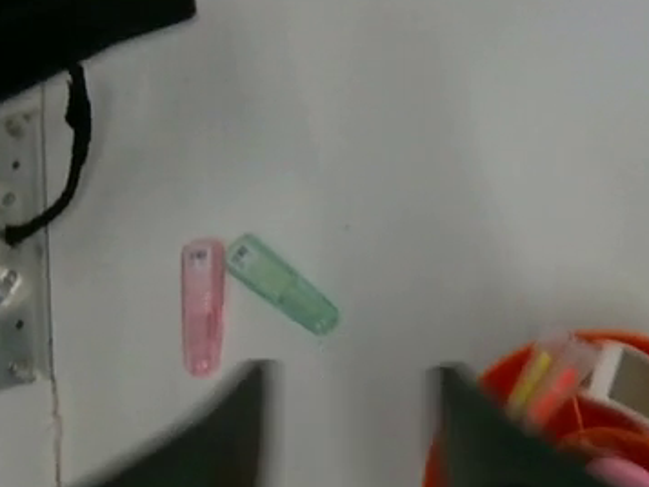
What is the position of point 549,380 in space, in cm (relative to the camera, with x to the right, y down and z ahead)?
(9.5, 5.8, 29.4)

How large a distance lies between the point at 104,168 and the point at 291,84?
0.144 meters

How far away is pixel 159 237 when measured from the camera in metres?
0.483

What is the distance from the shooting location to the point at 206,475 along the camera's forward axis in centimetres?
8.6

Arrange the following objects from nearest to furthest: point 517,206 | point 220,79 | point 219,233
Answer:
point 517,206, point 219,233, point 220,79

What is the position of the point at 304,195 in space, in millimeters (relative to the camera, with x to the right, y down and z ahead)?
(-12, -31, 465)

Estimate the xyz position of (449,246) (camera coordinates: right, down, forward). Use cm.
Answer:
(7.6, 0.2, 42.8)

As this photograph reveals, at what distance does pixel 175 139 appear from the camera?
1.660ft

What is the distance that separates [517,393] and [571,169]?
0.564 feet

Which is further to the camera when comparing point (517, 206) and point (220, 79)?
point (220, 79)

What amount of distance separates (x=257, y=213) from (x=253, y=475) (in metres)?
0.362

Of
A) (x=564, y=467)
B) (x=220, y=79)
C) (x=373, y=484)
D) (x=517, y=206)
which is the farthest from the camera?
(x=220, y=79)

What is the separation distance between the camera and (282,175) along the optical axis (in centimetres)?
47.5

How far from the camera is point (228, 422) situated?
106 mm

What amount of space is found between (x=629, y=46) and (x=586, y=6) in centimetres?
4.1

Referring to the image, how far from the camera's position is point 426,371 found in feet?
1.335

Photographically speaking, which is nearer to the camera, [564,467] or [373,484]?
[564,467]

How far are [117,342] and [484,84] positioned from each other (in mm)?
288

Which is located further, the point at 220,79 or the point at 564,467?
the point at 220,79

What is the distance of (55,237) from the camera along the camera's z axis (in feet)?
1.657

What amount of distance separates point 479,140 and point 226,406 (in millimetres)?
359

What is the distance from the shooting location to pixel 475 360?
0.401 m

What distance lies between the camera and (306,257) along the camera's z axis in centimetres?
45.1
